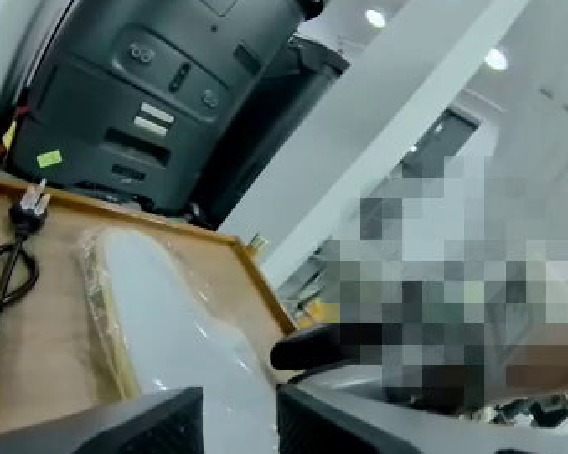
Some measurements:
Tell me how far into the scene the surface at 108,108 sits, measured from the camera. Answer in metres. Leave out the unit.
0.52
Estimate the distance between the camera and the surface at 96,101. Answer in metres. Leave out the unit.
0.49
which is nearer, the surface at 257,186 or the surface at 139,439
surface at 139,439
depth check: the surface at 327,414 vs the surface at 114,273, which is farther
surface at 114,273
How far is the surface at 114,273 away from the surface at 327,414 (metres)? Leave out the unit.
0.18
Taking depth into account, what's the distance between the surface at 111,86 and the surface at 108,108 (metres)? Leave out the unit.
0.05
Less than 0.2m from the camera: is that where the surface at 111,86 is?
no
